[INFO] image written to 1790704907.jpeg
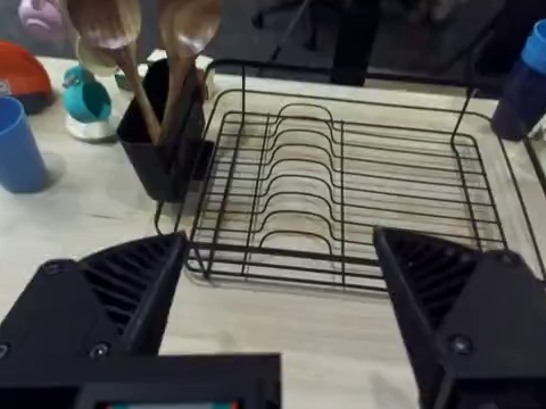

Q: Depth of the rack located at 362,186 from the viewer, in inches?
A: 21.9
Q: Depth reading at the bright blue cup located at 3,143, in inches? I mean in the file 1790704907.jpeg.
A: 18.1
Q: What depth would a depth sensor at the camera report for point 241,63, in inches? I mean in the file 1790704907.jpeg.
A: 22.2
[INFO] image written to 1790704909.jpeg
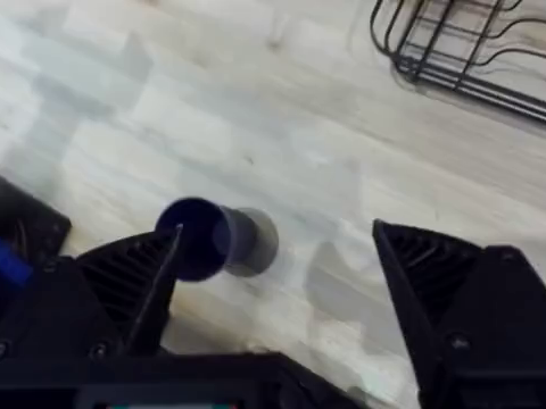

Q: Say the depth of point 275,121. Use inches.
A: 18.0
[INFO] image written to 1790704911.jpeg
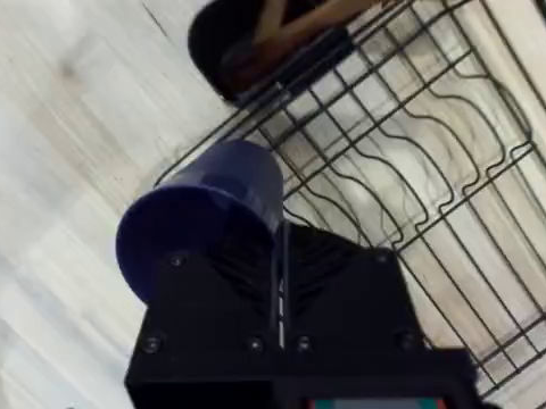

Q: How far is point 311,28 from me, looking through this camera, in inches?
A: 9.5
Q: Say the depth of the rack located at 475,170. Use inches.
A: 15.7
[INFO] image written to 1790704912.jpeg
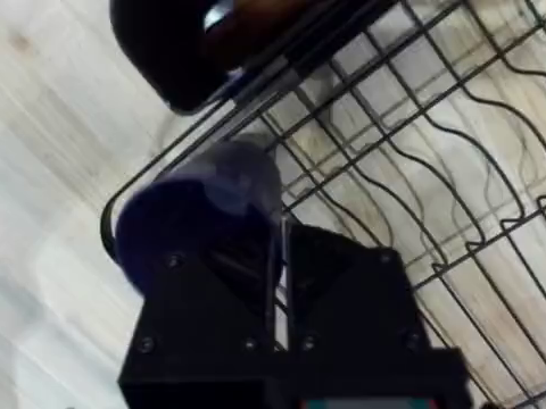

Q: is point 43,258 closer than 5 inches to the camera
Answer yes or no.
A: No.
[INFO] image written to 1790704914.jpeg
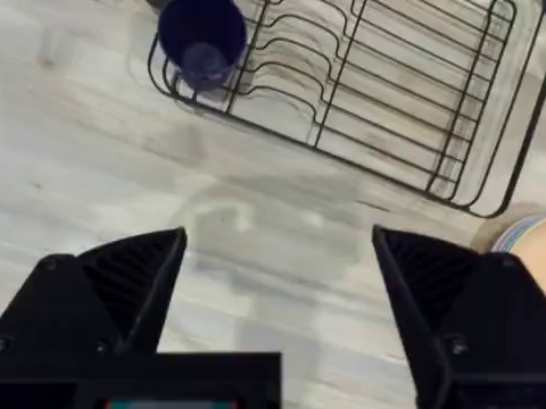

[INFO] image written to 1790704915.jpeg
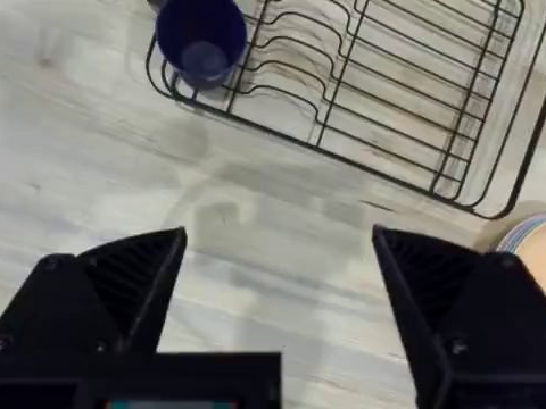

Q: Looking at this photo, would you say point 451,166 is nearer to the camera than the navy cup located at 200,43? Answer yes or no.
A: No.
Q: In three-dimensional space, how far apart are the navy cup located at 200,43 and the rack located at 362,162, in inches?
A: 9.1
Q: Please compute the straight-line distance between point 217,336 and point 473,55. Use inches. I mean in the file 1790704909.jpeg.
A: 15.5
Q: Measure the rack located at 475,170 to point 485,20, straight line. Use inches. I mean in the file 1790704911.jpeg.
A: 5.4
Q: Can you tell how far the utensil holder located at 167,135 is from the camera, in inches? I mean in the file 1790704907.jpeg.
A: 17.0
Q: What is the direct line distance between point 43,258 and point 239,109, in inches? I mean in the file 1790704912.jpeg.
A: 7.8
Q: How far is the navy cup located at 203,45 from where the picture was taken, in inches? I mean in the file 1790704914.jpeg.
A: 17.8
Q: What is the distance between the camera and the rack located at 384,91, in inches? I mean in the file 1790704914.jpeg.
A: 20.3
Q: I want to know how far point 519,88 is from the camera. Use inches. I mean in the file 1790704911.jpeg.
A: 15.2
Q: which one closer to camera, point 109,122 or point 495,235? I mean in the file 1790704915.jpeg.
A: point 109,122
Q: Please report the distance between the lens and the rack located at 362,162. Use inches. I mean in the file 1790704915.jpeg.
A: 20.0
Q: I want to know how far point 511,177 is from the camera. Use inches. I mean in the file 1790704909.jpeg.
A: 15.3
